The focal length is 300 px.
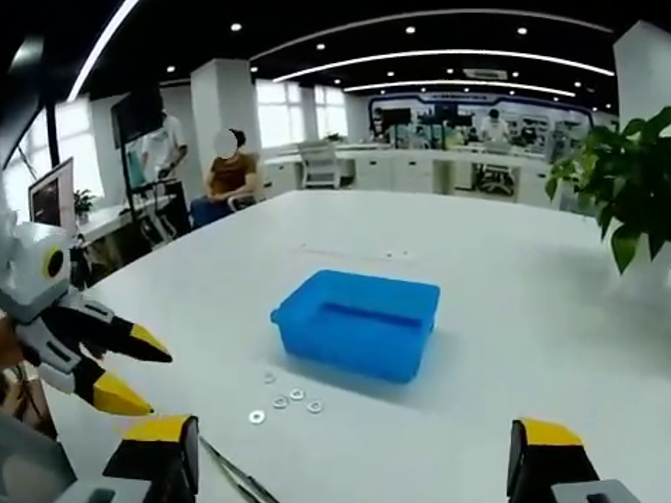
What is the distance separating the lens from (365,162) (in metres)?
2.67

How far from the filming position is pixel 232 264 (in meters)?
0.60

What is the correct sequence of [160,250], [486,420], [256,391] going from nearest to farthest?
[486,420]
[256,391]
[160,250]

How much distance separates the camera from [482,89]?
434.9cm

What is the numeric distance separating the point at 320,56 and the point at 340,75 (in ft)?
3.27

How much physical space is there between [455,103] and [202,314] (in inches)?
223.05

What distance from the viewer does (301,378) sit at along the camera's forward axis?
0.964 ft

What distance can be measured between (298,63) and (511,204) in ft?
15.53

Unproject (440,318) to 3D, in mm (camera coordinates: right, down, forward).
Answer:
(137, 87, 365)

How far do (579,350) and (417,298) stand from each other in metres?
0.23

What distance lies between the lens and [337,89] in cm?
532.6

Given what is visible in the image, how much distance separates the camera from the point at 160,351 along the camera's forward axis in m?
0.23

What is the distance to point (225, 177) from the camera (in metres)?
2.13

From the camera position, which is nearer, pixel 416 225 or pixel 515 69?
pixel 416 225

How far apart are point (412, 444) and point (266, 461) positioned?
0.13 metres

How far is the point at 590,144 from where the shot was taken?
35.3 centimetres

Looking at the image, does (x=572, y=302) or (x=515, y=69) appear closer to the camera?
(x=572, y=302)

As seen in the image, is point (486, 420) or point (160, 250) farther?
point (160, 250)

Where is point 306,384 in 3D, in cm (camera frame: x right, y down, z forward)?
(-3.1, 13.7, 28.6)

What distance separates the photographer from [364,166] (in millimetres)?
2688

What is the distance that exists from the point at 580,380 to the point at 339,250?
48.4cm

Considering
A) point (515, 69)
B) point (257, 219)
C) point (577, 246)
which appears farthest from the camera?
point (515, 69)

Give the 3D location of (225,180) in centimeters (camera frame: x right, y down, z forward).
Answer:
(-84.9, -55.5, 213.3)
